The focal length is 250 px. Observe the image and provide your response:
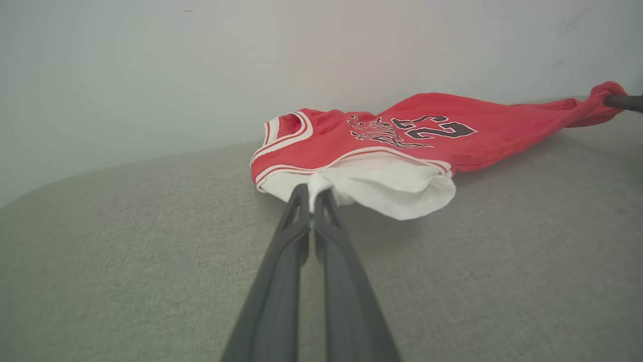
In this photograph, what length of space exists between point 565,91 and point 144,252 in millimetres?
996

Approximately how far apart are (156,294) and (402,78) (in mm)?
540

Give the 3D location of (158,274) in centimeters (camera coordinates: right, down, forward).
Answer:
(-12.5, 8.0, 18.6)

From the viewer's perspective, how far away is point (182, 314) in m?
0.162

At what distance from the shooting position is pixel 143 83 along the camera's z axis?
16.59 inches

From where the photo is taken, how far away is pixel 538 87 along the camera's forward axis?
2.048 feet

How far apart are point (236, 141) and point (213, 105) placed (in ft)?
0.274

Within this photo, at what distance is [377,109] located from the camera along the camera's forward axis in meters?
0.551

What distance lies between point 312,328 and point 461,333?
0.299ft

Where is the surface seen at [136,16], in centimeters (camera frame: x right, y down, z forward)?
(-28.2, -24.0, 36.5)

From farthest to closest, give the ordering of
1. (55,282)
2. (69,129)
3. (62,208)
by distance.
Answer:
(69,129)
(62,208)
(55,282)

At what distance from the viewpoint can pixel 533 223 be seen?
204mm

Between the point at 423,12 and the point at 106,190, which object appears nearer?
the point at 106,190

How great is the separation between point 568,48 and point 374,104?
0.522m

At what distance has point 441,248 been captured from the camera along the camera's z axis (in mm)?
190

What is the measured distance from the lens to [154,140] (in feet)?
1.579

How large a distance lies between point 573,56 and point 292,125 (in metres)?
0.771

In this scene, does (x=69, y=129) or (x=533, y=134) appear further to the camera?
(x=69, y=129)

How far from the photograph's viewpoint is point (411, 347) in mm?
142

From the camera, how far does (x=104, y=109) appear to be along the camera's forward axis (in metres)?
0.429

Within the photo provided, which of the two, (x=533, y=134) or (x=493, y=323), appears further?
(x=533, y=134)

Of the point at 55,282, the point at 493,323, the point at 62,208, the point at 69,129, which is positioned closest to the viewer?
the point at 493,323

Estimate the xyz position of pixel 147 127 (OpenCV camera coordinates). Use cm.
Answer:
(-33.0, -8.5, 46.4)
